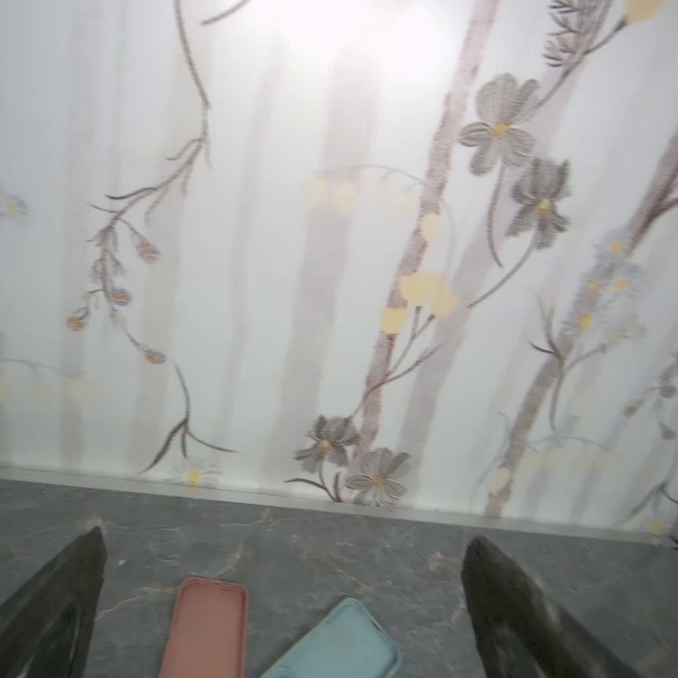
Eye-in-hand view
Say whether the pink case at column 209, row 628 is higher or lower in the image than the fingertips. In the image, the pink case at column 209, row 628 appears lower than the fingertips.
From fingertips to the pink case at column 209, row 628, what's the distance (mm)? Distance is 372 mm.
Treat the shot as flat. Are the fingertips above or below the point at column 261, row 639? In the shot, the fingertips are above the point at column 261, row 639.
